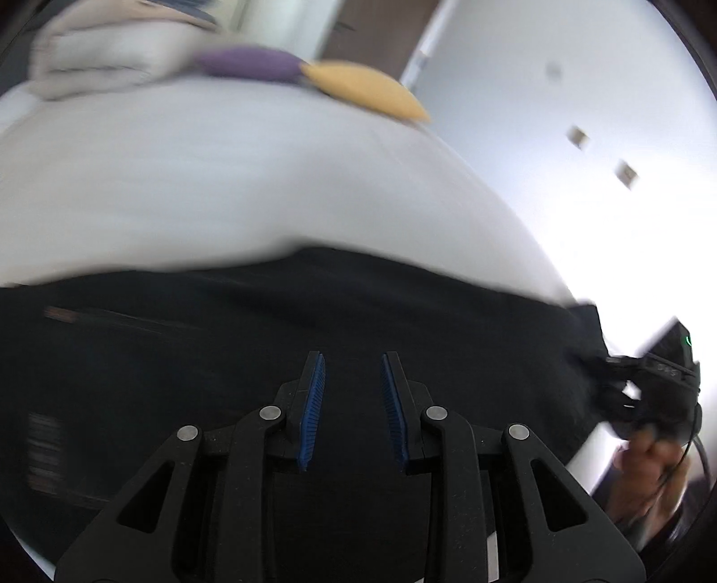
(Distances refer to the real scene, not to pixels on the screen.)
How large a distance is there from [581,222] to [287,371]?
1.359 meters

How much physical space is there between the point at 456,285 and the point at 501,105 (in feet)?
5.797

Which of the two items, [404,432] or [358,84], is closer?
[404,432]

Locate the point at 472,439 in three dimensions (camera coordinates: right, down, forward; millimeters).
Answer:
(33, 40, 62)

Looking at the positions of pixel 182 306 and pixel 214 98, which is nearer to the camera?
pixel 182 306

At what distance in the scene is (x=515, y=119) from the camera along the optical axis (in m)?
1.208

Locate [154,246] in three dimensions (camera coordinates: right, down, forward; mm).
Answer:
(-170, -37, 196)

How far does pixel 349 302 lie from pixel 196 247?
14.0cm

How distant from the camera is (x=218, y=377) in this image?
0.493 feet

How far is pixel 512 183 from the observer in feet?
4.235

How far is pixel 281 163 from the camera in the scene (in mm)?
339

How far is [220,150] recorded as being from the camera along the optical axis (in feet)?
1.044

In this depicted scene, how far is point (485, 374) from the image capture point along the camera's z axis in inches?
8.44

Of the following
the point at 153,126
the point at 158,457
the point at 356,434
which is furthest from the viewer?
the point at 153,126

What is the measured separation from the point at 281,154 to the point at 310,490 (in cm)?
39.1

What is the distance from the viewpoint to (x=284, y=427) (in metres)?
0.071

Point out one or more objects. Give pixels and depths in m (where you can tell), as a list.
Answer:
- yellow cushion (368, 90): 0.652 m
- purple cushion (251, 63): 0.597 m
- white bed (224, 180): 0.282 m
- rolled duvet (99, 58)

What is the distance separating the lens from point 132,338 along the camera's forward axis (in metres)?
0.142
